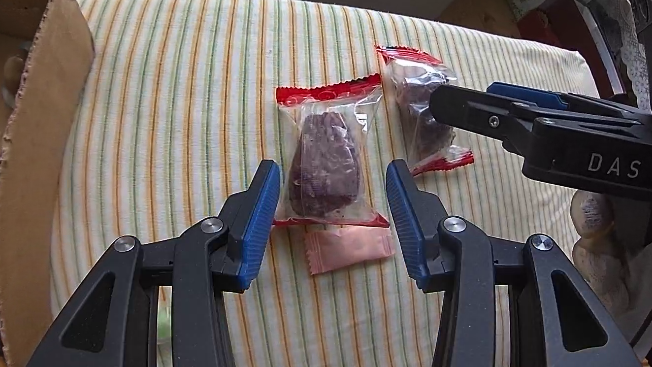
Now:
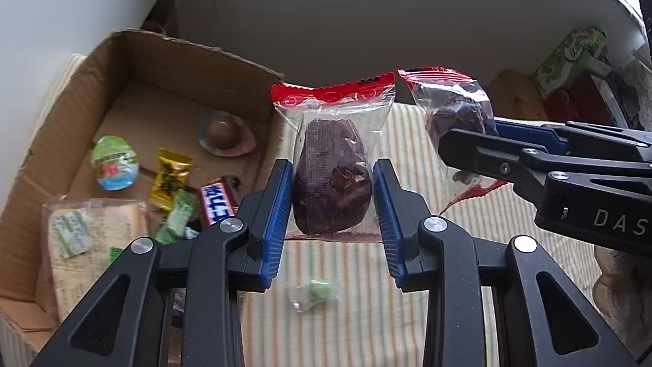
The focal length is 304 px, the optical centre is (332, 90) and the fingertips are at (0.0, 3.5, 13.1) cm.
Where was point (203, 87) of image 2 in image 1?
[16, 10]
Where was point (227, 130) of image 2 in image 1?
[19, 69]
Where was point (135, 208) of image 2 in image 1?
out of view
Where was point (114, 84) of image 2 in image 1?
out of view
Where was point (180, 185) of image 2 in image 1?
out of view
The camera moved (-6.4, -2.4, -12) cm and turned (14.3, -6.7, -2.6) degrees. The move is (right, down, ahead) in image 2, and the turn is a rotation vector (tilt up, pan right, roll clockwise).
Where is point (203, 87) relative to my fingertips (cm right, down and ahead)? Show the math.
In image 1: (16, 10)
Lens distortion: too large to triangulate
Depth ≈ 24.4 cm
Right of the camera ≈ -11.1 cm
Down from the camera ≈ -0.3 cm
Offset = (right, down, depth) − fingertips = (-11.1, -0.3, 24.4) − (0.0, 3.5, 13.1) = (-11.1, -3.8, 11.3) cm
Between the fingers? no
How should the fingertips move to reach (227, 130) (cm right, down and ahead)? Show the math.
In image 1: (19, 69)
Lens distortion: too large to triangulate
Depth ≈ 23.0 cm
Right of the camera ≈ -8.4 cm
Down from the camera ≈ 3.2 cm
Offset = (right, down, depth) − fingertips = (-8.4, 3.2, 23.0) − (0.0, 3.5, 13.1) = (-8.4, -0.3, 9.9) cm
Between the fingers? no
